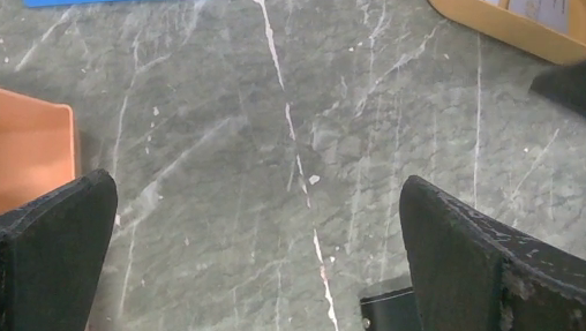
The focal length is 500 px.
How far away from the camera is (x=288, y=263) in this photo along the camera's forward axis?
36.2 centimetres

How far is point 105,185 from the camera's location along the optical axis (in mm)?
140

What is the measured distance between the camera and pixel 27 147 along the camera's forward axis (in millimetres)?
328

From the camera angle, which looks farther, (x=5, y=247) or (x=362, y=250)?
(x=362, y=250)

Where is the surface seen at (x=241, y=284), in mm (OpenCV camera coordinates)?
(-36, 81, 349)

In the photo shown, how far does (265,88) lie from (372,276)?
0.16 metres

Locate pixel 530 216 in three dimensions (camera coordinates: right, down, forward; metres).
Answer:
(0.200, 0.042, 0.429)

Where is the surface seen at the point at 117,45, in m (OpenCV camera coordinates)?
(-0.134, -0.091, 0.367)

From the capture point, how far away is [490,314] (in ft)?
0.29

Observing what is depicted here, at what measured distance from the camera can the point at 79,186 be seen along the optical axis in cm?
12.3

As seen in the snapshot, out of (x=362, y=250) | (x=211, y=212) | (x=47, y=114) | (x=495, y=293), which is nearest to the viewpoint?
(x=495, y=293)

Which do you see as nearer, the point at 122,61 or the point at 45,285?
the point at 45,285

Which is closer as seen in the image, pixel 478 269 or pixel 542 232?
pixel 478 269

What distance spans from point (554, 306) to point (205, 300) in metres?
0.29

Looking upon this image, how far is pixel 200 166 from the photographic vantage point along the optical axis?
14.25 inches

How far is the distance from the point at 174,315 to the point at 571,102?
26.7 cm

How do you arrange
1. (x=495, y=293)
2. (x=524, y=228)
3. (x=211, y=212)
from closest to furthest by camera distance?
(x=495, y=293) → (x=211, y=212) → (x=524, y=228)

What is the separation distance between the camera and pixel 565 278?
0.08 metres

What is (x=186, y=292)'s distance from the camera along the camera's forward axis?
0.34 metres

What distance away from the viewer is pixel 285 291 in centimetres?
35.6

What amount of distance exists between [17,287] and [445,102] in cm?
39.8

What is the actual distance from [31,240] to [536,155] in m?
0.44

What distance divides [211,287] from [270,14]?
0.733ft
